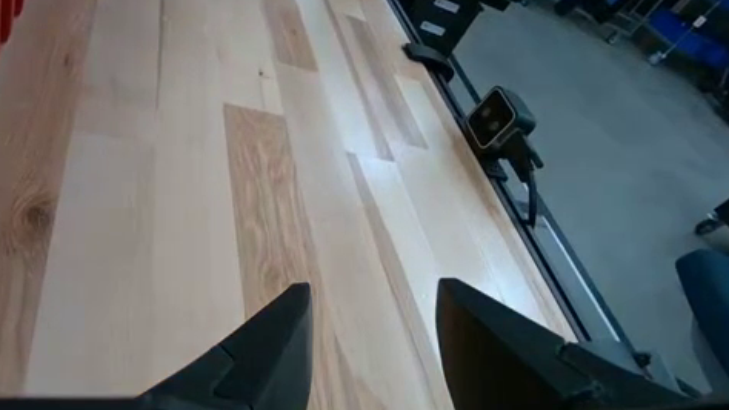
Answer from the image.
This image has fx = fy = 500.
Is the surface at <723, 286> at less than 0.83 m from the camera?
no
How far does the surface at <434, 189> lie from the point of view of this shot, in m?
It's roughly 0.401 m from the lens.
What's the camera's distance to the surface at <86, 151>, in m?
It's about 0.263 m away.
